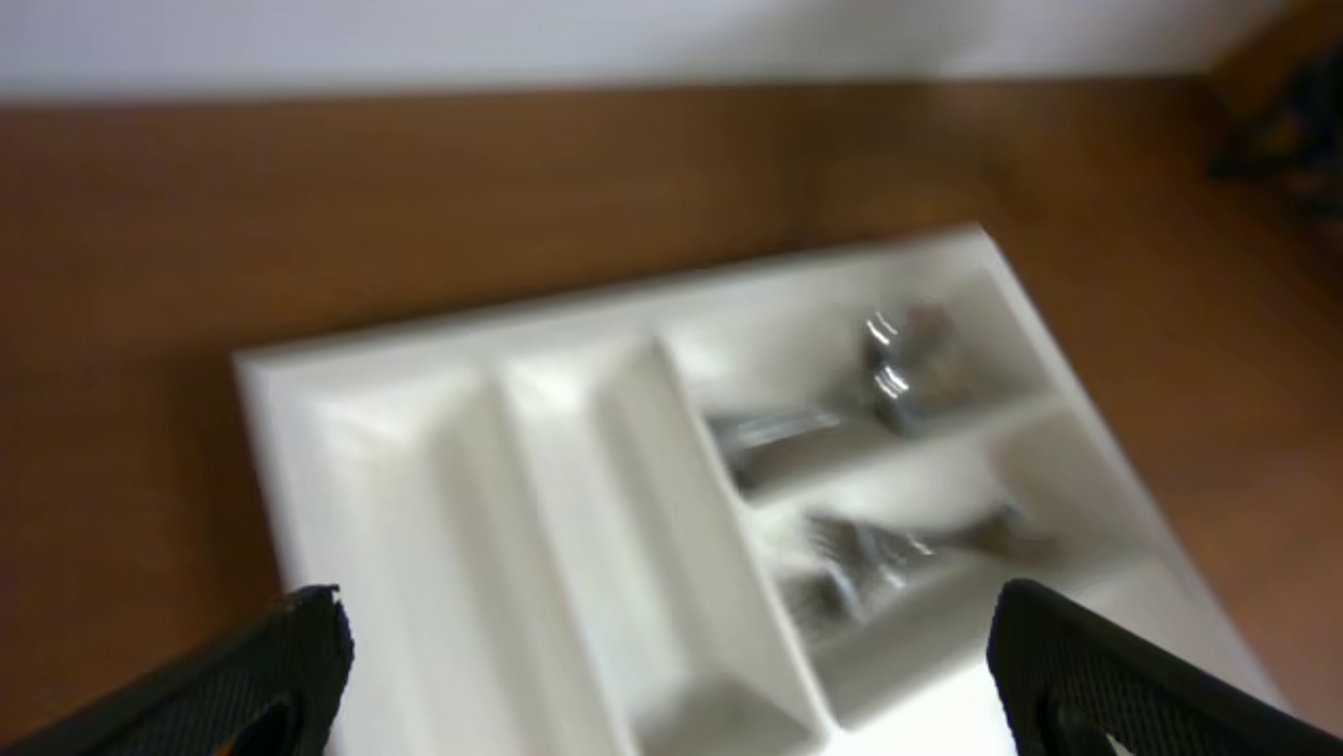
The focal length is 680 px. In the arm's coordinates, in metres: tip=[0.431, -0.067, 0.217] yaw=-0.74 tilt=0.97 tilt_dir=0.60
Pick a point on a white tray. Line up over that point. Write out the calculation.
White tray: at (500, 490)
Where the gripper would land: (498, 694)
Error right in the image ≈ -0.011 m
Error up in the image ≈ 0.079 m
Image right, in the arm's axes = (cos(yaw), sin(yaw)) = (cos(-0.74), sin(-0.74)) = (0.738, -0.674)
Image up, in the arm's axes = (-sin(yaw), cos(yaw)) = (0.674, 0.738)
Move = error right · image right + error up · image up = -0.011 · (0.738, -0.674) + 0.079 · (0.674, 0.738) = (0.045, 0.066) m
New position = tip + move = (0.431, -0.067) + (0.045, 0.066) = (0.476, -0.001) m
Length of the move = √(0.045² + 0.066²) = 0.080 m
Lined up to begin with (within 0.02 m)? 0.080 ≥ 0.02, so no
